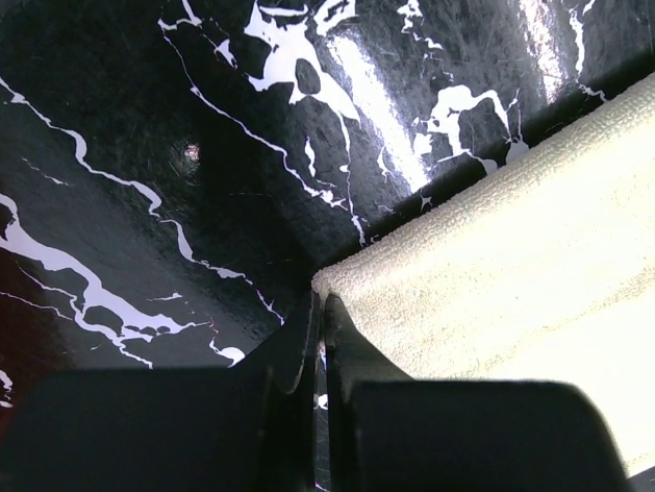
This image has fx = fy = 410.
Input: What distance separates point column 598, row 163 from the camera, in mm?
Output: 132
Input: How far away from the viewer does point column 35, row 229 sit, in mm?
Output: 122
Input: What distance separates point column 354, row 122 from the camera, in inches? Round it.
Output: 5
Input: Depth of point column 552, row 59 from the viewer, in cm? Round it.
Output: 12
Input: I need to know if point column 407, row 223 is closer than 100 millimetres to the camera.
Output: nope
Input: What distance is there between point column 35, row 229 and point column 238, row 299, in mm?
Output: 66
